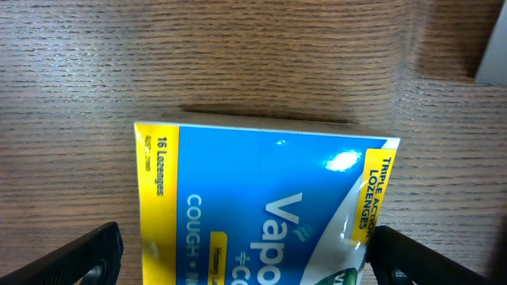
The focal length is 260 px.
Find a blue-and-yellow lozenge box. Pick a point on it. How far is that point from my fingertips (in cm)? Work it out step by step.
Where the fingertips would meet: pixel (250, 235), depth ≈ 9.5 cm
Blue-and-yellow lozenge box: pixel (263, 187), depth ≈ 7.9 cm
Forward = object depth - fingertip depth = 7.9 - 9.5 = -1.6 cm
Right of the fingertips ≈ 0.4 cm
Down from the fingertips ≈ -2.1 cm
Straight-line distance = √(forward² + right² + down²) = √((-1.6)² + 0.4² + (-2.1)²) = 2.7 cm
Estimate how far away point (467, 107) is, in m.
0.10
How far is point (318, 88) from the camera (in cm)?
10.3
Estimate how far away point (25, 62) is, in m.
0.10
